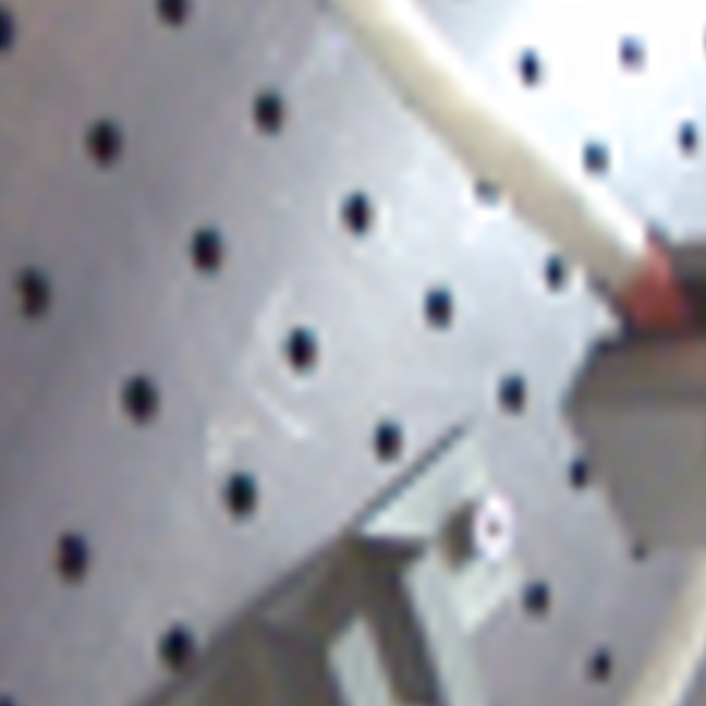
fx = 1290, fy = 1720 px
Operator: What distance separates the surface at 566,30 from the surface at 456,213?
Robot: Approximately 4.8 cm.
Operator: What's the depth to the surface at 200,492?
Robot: Around 23.3 cm.
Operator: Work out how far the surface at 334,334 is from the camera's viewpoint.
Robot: Approximately 25.1 cm.
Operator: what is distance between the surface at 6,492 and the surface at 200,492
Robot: I'd say 3.8 cm.
